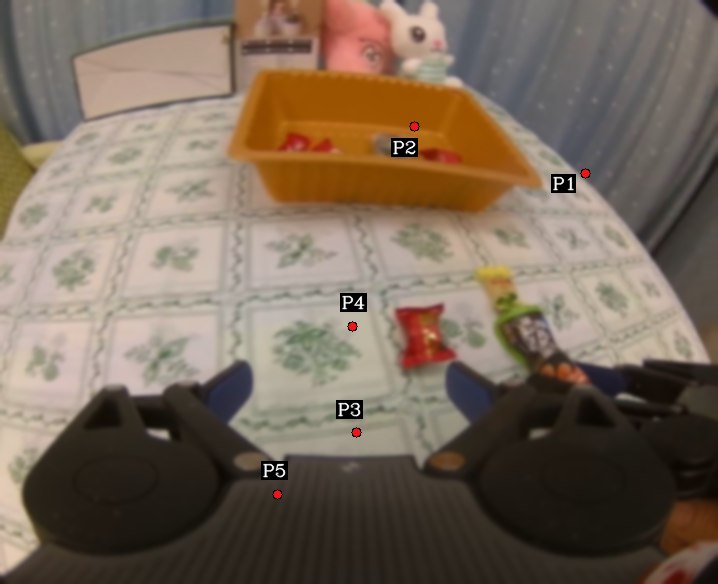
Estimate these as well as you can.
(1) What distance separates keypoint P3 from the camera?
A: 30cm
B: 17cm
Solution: B
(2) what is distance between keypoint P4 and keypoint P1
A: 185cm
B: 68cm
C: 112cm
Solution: C
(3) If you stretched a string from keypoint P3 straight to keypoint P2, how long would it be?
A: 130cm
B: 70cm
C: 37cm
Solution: C
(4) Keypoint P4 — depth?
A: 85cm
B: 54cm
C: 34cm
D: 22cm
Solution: D
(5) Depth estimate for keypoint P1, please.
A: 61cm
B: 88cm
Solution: B
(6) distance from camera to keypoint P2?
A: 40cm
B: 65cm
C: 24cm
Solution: A
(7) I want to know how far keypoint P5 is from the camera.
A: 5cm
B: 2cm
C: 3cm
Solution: A
